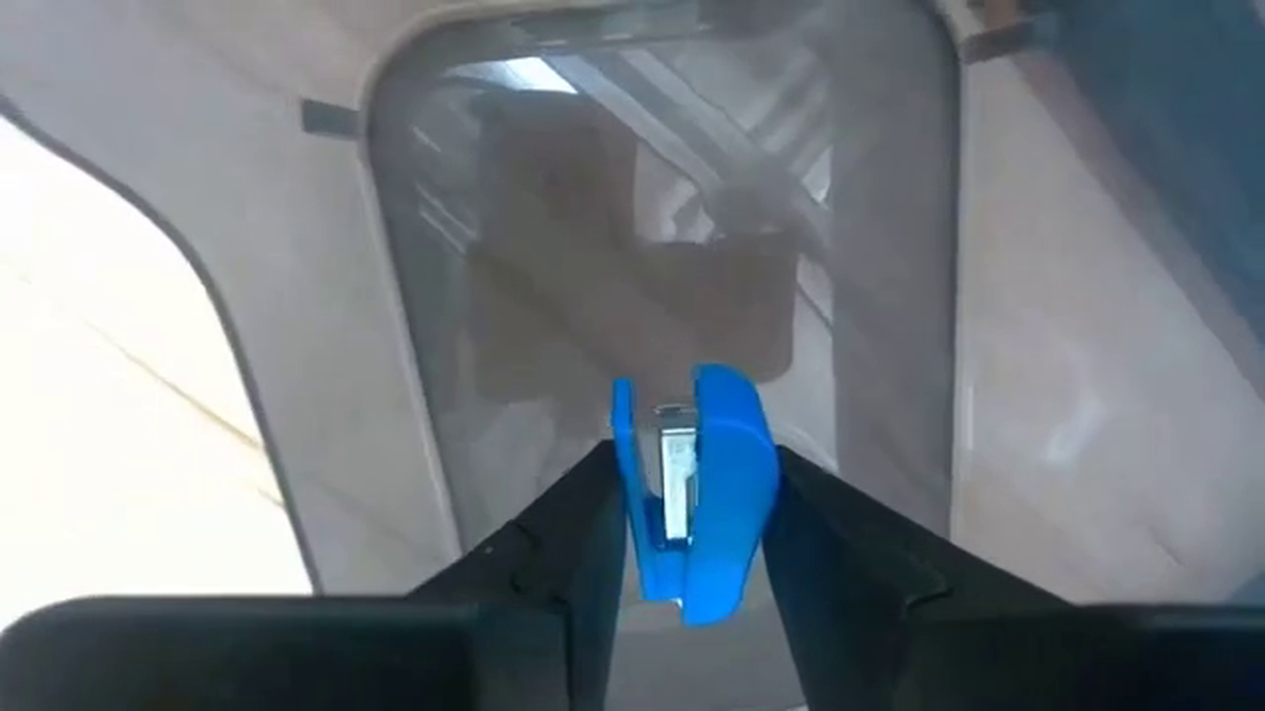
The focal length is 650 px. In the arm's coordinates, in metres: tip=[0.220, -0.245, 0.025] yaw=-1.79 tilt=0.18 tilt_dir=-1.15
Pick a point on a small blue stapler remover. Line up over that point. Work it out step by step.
Small blue stapler remover: pixel (696, 524)
Going straight down, the gripper lands at: (696, 468)
Gap right in the picture ≈ -0.004 m
Gap up in the picture ≈ -0.001 m
Picture right, in the arm's axes = (cos(yaw), sin(yaw)) = (cos(-1.79), sin(-1.79)) = (-0.217, -0.976)
Picture up, in the arm's axes = (-sin(yaw), cos(yaw)) = (0.976, -0.217)
Move = gap right × picture right + gap up × picture up = -0.004 × (-0.217, -0.976) + (-0.001) × (0.976, -0.217) = (0.000, 0.004) m
New position = tip + move = (0.220, -0.245) + (0.000, 0.004) = (0.220, -0.241) m
Distance to move = √(0.000² + 0.004²) = 0.004 m
Lined up before moving (within 0.02 m)? 0.004 < 0.02, so yes
